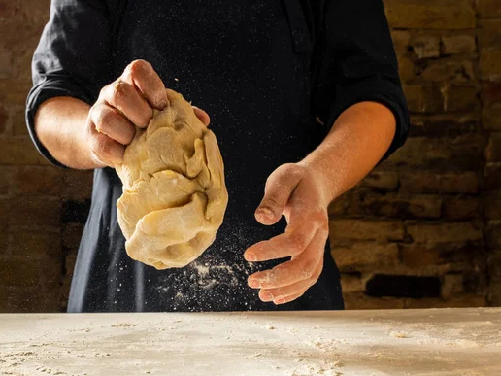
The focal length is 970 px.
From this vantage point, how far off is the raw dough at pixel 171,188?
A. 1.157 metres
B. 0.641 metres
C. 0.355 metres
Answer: A.
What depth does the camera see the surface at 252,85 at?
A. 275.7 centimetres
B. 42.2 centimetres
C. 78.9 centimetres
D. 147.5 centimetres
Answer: D.
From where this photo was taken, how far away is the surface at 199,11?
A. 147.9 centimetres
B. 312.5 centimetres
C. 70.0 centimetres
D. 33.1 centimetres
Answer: A.
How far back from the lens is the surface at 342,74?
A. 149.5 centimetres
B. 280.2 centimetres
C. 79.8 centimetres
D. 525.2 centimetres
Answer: A.
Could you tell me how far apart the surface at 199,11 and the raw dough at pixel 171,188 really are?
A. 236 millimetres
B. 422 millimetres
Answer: B.
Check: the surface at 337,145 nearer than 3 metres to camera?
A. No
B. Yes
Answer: B.
